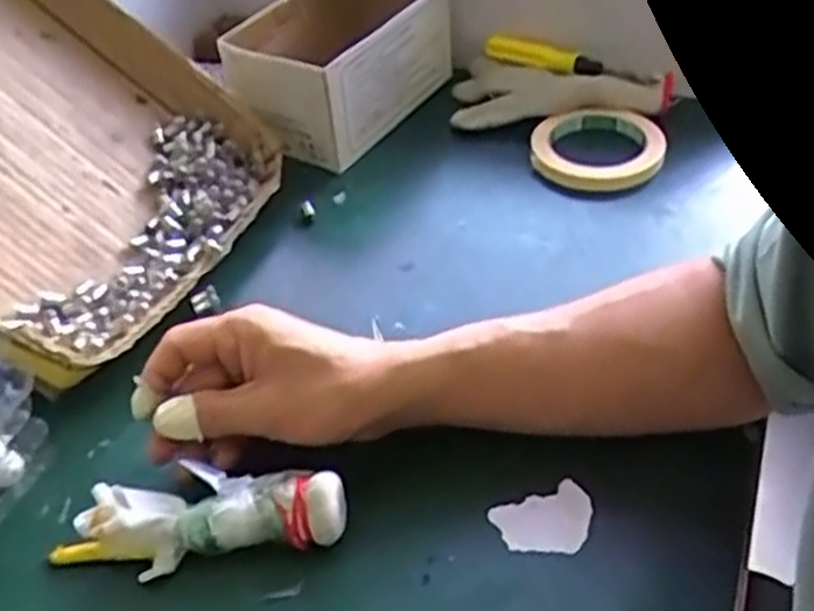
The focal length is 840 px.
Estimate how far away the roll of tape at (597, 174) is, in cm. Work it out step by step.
Edge pixels: (530, 149), (667, 149)
Physical span ~ 11.3 cm
Apparent span = 667 - 530 = 137 px
Distance from the camera = focal length * physical span / apparent span = 840 * 11.3 / 137 = 69.3 cm
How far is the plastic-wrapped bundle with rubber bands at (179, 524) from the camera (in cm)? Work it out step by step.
Edge pixels: (55, 548), (345, 529)
Physical span ~ 15.0 cm
Apparent span = sqrt((345 - 55)**2 + (548 - 529)**2) = 291 px
Distance from the camera = focal length * physical span / apparent span = 840 * 15.0 / 291 = 43.3 cm
